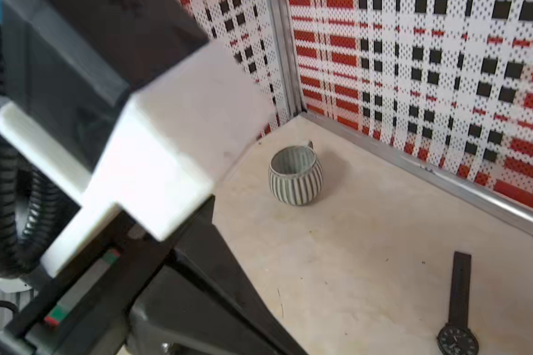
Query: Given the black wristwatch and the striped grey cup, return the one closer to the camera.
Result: The black wristwatch is closer to the camera.
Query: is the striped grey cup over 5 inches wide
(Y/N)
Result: N
